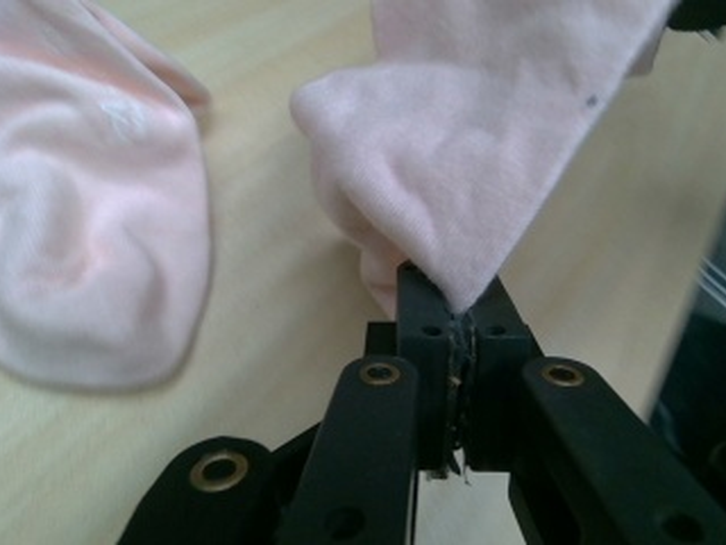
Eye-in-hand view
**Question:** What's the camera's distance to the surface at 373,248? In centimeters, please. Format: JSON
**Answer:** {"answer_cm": 12.2}

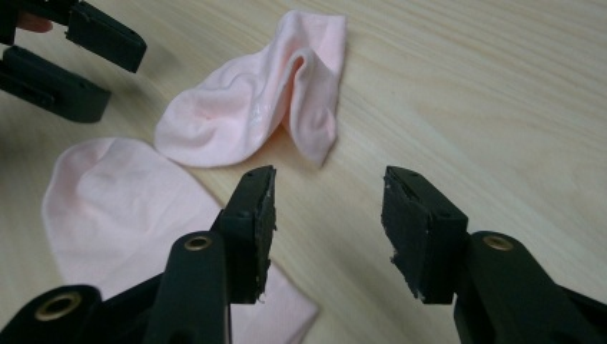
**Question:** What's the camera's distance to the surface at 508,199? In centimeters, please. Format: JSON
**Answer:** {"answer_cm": 14.0}

